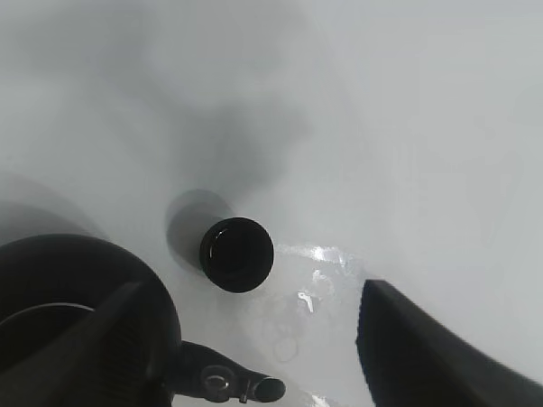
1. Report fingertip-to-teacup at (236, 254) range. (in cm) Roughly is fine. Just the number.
18
